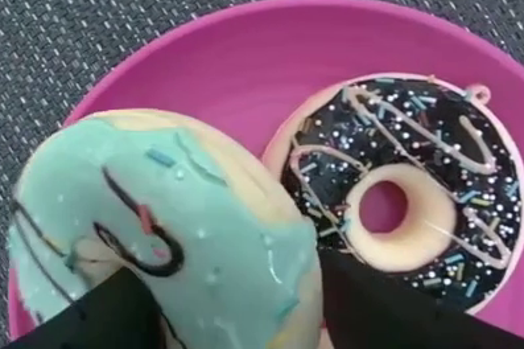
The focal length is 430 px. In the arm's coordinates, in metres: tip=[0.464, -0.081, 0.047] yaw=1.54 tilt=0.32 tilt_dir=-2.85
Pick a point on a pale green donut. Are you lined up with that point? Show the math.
Pale green donut: at (172, 269)
Spot straight below the gripper: (243, 265)
Offset right in the image ≈ -0.013 m
Offset up in the image ≈ 0.006 m
Image right, in the arm's axes = (cos(yaw), sin(yaw)) = (cos(1.54), sin(1.54)) = (0.031, 1.000)
Image up, in the arm's axes = (-sin(yaw), cos(yaw)) = (-1.000, 0.031)
Move = offset right × image right + offset up × image up = -0.013 × (0.031, 1.000) + 0.006 × (-1.000, 0.031) = (-0.006, -0.013) m
Goal = tip + move = (0.464, -0.081) + (-0.006, -0.013) = (0.458, -0.094) m
Distance to move = √((-0.006)² + (-0.013)²) = 0.014 m
Lined up (within 0.02 m)? 0.014 < 0.02, so yes
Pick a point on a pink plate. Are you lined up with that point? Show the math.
Pink plate: at (213, 70)
Spot straight below the gripper: (243, 265)
Offset right in the image ≈ -0.012 m
Offset up in the image ≈ 0.058 m
Image right, in the arm's axes = (cos(yaw), sin(yaw)) = (cos(1.54), sin(1.54)) = (0.031, 1.000)
Image up, in the arm's axes = (-sin(yaw), cos(yaw)) = (-1.000, 0.031)
Move = offset right × image right + offset up × image up = -0.012 × (0.031, 1.000) + 0.058 × (-1.000, 0.031) = (-0.058, -0.010) m
Goal = tip + move = (0.464, -0.081) + (-0.058, -0.010) = (0.406, -0.091) m
Distance to move = √((-0.058)² + (-0.010)²) = 0.059 m
Lined up (within 0.02 m)? 0.059 ≥ 0.02, so no
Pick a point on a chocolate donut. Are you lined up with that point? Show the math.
Chocolate donut: at (411, 210)
Spot straight below the gripper: (243, 265)
Offset right in the image ≈ 0.050 m
Offset up in the image ≈ 0.013 m
Image right, in the arm's axes = (cos(yaw), sin(yaw)) = (cos(1.54), sin(1.54)) = (0.031, 1.000)
Image up, in the arm's axes = (-sin(yaw), cos(yaw)) = (-1.000, 0.031)
Move = offset right × image right + offset up × image up = 0.050 × (0.031, 1.000) + 0.013 × (-1.000, 0.031) = (-0.011, 0.050) m
Goal = tip + move = (0.464, -0.081) + (-0.011, 0.050) = (0.453, -0.031) m
Distance to move = √((-0.011)² + 0.050²) = 0.051 m
Lined up (within 0.02 m)? 0.051 ≥ 0.02, so no
